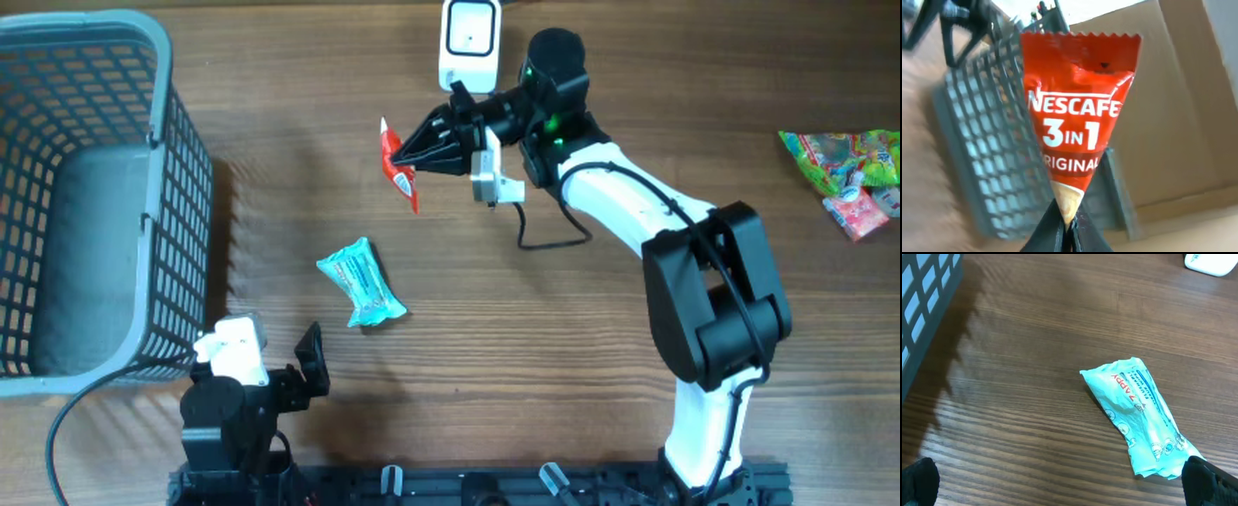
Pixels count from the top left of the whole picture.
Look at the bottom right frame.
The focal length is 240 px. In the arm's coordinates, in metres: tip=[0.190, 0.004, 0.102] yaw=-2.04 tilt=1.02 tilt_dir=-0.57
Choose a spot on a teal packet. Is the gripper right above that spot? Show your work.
Teal packet: at (1142, 419)
Where the gripper would land: (1036, 502)
Gap right in the image ≈ 0.084 m
Gap up in the image ≈ 0.063 m
Image right, in the arm's axes = (cos(yaw), sin(yaw)) = (cos(-2.04), sin(-2.04)) = (-0.452, -0.892)
Image up, in the arm's axes = (-sin(yaw), cos(yaw)) = (0.892, -0.452)
Move = gap right × image right + gap up × image up = 0.084 × (-0.452, -0.892) + 0.063 × (0.892, -0.452) = (0.018, -0.103) m
New position = tip + move = (0.190, 0.004) + (0.018, -0.103) = (0.208, -0.099) m
Distance to move = √(0.018² + (-0.103)²) = 0.105 m
Lined up (within 0.02 m)? 0.105 ≥ 0.02, so no
